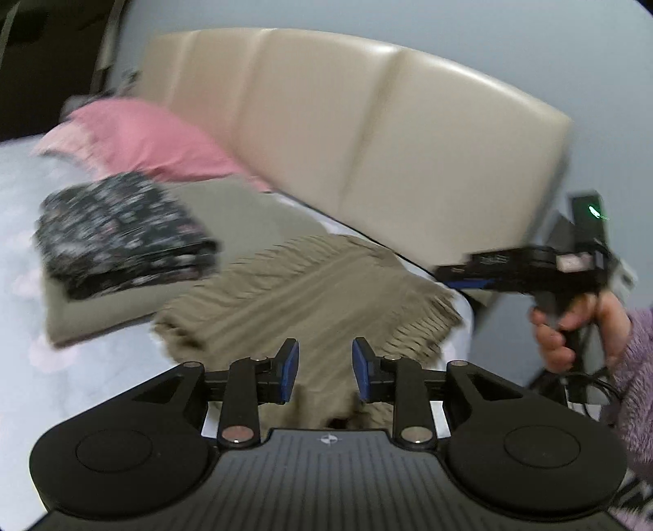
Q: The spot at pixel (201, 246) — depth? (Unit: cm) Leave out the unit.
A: 38.7
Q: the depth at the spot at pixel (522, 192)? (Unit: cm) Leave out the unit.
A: 55.3
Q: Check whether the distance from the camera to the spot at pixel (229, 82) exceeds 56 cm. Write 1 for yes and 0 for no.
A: 1
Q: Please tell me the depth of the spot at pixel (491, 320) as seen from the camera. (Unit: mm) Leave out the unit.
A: 760
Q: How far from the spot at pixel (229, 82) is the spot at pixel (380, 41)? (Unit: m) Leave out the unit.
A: 0.519
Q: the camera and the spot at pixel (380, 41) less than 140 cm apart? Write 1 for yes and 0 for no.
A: 1
